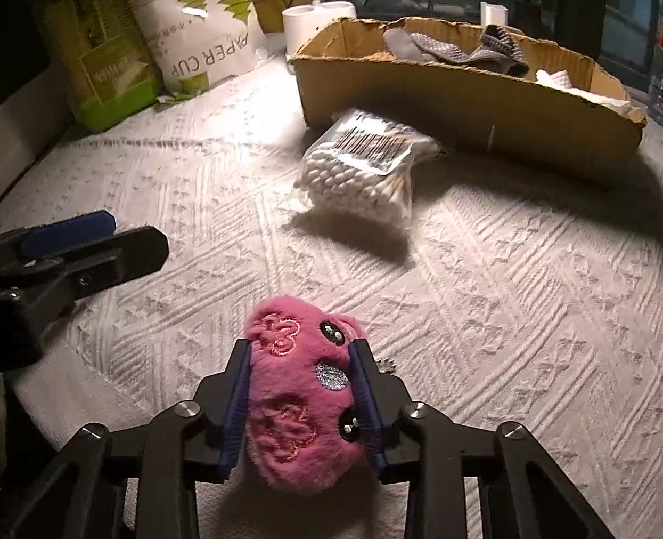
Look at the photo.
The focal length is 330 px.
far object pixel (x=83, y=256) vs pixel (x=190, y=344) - Pixel (x=190, y=344)
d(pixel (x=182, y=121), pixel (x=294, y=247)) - 23 centimetres
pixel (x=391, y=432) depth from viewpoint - 7 centimetres
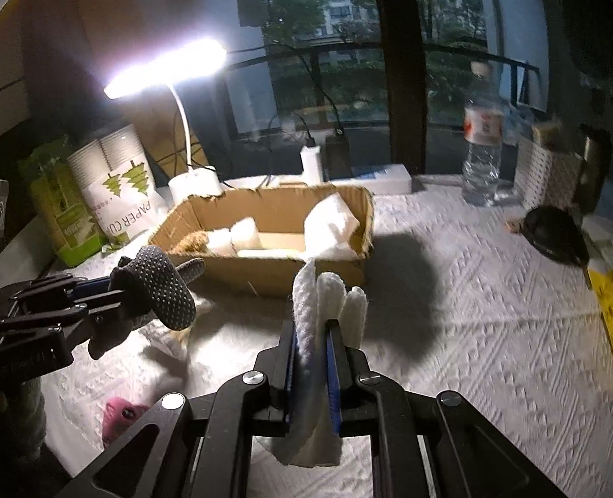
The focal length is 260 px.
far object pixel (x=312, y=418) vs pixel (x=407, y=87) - Pixel (x=407, y=87)
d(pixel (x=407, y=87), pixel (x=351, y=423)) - 53 centimetres
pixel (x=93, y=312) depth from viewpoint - 11 centimetres
